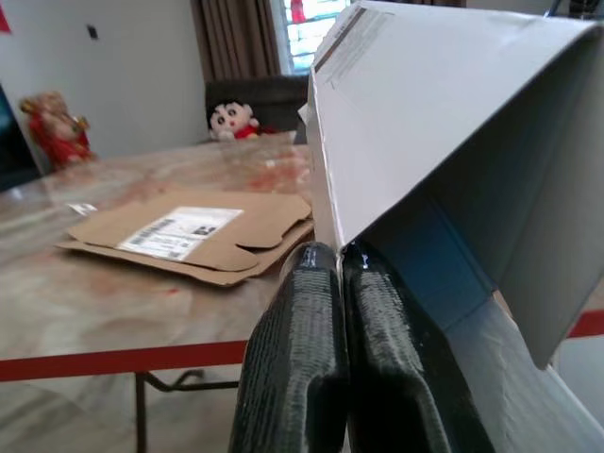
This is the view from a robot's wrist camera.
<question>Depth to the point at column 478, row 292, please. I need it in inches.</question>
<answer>5.0</answer>
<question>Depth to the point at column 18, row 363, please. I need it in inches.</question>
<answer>10.2</answer>
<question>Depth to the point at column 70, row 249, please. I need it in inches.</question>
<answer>16.0</answer>
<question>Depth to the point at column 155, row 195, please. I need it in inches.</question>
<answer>22.2</answer>
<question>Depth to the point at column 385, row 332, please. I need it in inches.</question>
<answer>2.4</answer>
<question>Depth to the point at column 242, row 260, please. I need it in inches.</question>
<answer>12.6</answer>
